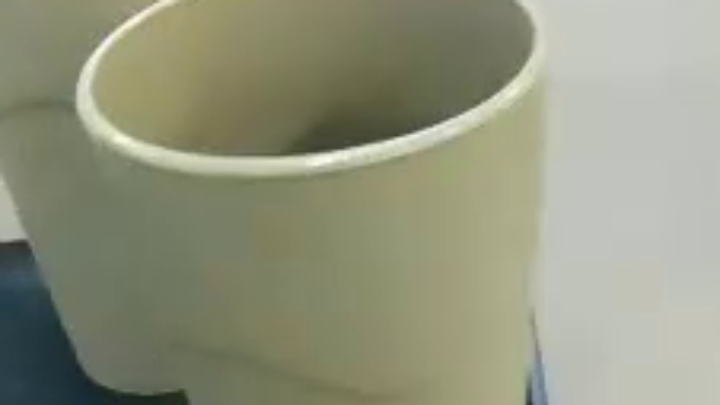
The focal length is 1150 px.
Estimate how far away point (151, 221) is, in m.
0.190
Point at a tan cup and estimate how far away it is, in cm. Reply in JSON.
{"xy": [352, 317], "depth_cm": 19.2}
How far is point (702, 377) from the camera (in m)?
0.355
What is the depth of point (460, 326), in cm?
20.3
